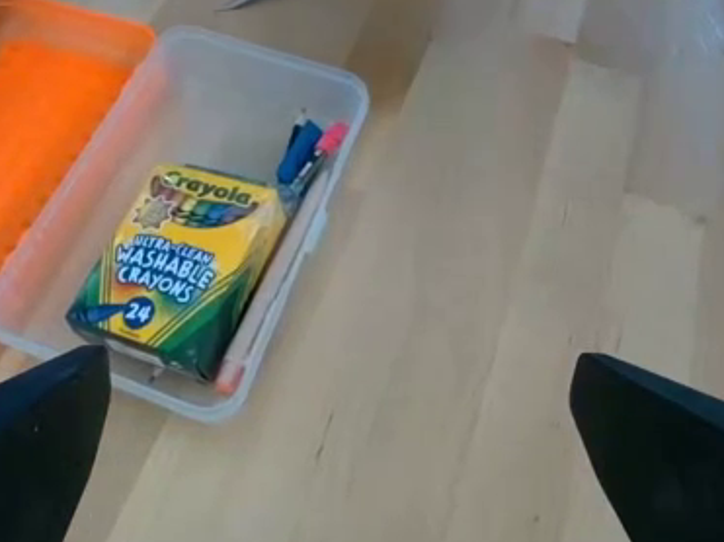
<question>What's the horizontal offset of the green-yellow crayon box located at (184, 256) from the tool tip in this view? Report lengths in cm. Tell me briefly.</question>
<answer>5.9 cm to the left, roughly.</answer>
<question>From the tips of the fingers, how far forward along the approach axis is the red-tipped pencil? Report lengths in cm. Tell me briefly.</question>
<answer>18.8 cm from the fingertips.</answer>
<question>Compared with the jaws, is the red-tipped pencil on the left or the right? Answer in a sentence.</question>
<answer>The answer is left.</answer>
